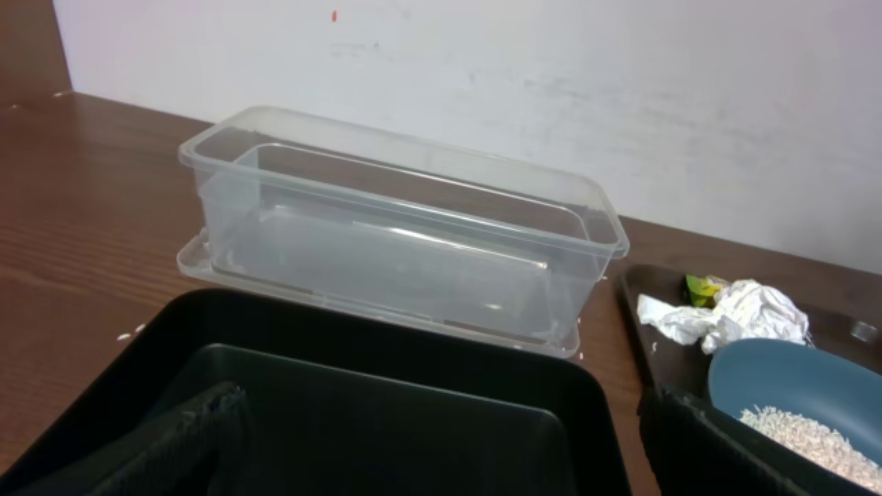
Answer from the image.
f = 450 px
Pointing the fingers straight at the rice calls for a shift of 27cm right and 19cm down.
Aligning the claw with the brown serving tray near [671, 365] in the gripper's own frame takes 19cm right and 18cm down.
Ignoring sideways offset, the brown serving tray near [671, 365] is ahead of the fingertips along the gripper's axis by 22cm.
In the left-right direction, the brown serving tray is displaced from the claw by 19cm right.
